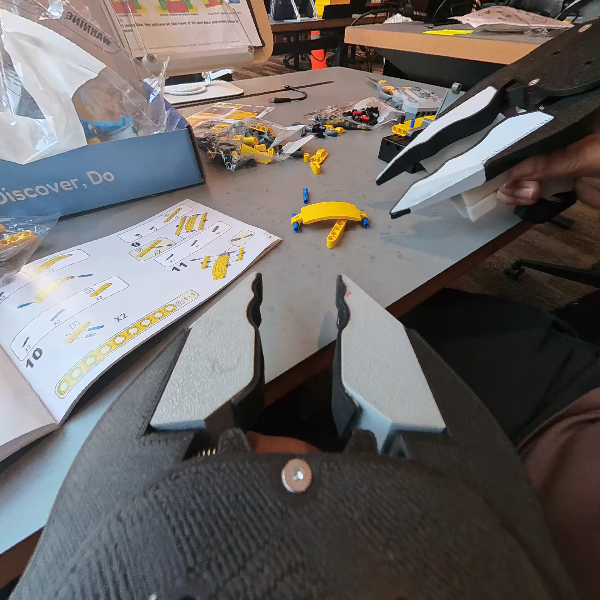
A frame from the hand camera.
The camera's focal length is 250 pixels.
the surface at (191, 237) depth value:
22.5 centimetres
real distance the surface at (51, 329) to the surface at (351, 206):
23.8 centimetres
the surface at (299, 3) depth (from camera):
159.7 centimetres
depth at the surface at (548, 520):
13.4 centimetres
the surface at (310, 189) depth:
28.1 centimetres
